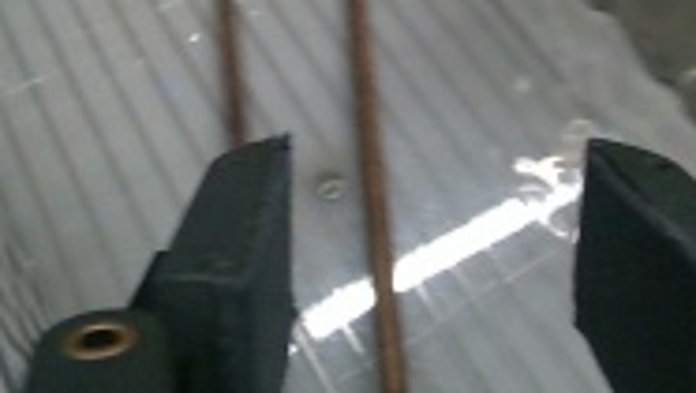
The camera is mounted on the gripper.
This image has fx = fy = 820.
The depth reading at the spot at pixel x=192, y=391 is eight centimetres.
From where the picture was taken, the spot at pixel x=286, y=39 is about twenty-three centimetres away.
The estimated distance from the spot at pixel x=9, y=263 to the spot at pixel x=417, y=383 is ten centimetres.
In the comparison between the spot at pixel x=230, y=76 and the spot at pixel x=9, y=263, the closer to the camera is the spot at pixel x=9, y=263.
